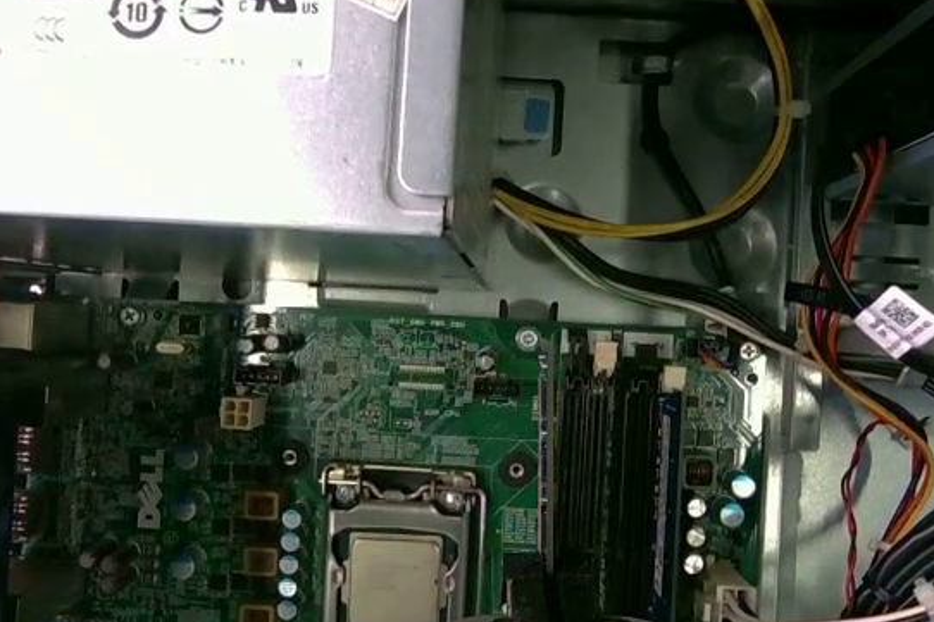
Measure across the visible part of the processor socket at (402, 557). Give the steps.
Actual span: about 4.9 cm
Edges: (326, 557), (479, 557)
Apparent span = 479 - 326 = 153 px
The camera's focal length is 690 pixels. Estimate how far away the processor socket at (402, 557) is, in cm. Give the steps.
Depth = focal length * actual span / apparent span = 690 * 4.9 / 153 = 22.1 cm
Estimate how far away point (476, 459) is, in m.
0.22
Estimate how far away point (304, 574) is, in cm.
22.2
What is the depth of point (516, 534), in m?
0.22
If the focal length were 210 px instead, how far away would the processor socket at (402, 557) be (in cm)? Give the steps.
Depth = focal length * actual span / apparent span = 210 * 4.9 / 153 = 6.7 cm
